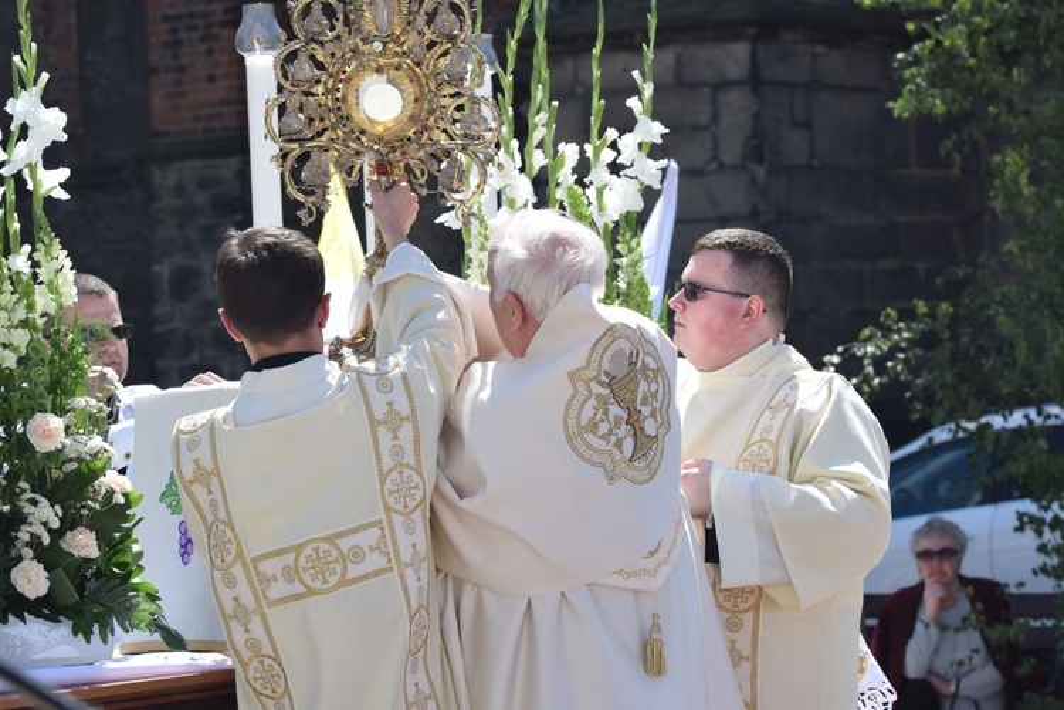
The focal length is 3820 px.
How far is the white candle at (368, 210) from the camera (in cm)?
950.4
